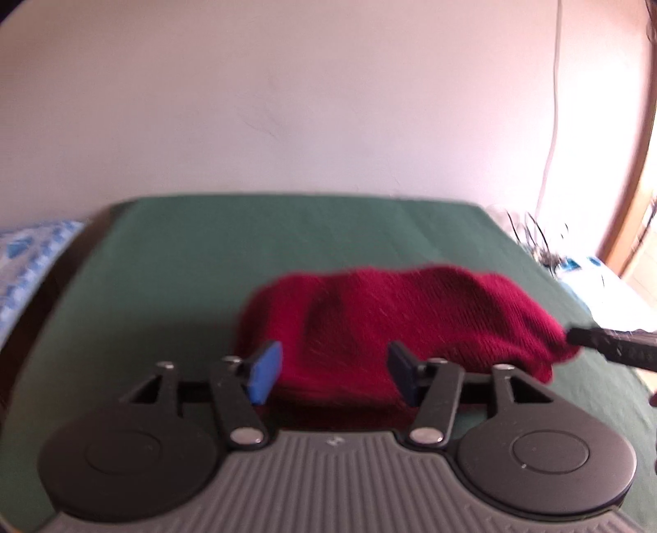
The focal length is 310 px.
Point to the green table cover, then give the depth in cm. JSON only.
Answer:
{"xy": [205, 254], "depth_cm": 38.5}

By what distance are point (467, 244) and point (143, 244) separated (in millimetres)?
530

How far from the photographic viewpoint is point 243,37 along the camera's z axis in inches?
17.62

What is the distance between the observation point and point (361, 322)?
0.748 ft

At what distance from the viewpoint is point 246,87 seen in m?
0.504

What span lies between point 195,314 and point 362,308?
174mm

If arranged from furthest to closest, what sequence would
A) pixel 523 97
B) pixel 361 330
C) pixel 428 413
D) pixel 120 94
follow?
pixel 523 97 → pixel 120 94 → pixel 361 330 → pixel 428 413

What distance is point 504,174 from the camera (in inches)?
27.16

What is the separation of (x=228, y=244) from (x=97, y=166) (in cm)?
41.8

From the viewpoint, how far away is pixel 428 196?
68.8 cm

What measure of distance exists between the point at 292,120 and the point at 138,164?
0.339 m

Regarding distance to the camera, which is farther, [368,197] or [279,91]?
[368,197]

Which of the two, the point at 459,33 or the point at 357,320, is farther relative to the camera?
the point at 459,33

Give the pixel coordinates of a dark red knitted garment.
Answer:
(411,316)

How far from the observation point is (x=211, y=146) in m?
0.548

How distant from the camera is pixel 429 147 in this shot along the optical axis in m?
0.629

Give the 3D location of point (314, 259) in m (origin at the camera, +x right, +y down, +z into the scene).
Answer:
(-0.035, -0.006, 0.417)

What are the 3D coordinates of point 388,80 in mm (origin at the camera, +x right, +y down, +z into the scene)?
(97, -374, 543)

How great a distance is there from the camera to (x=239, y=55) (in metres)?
0.467
